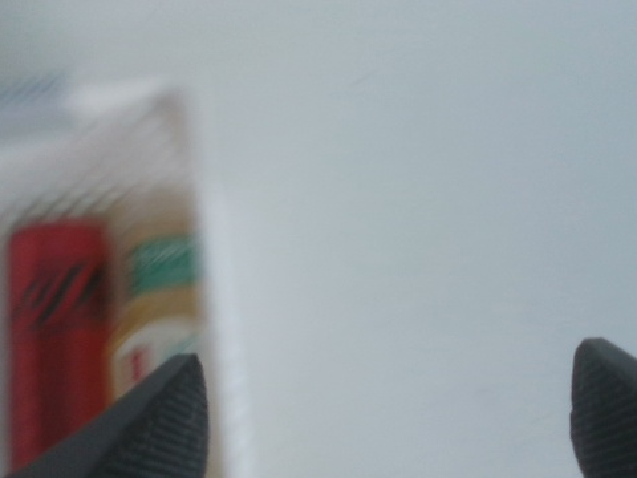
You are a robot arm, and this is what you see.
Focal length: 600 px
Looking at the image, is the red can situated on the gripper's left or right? left
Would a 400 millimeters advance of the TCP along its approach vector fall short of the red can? no
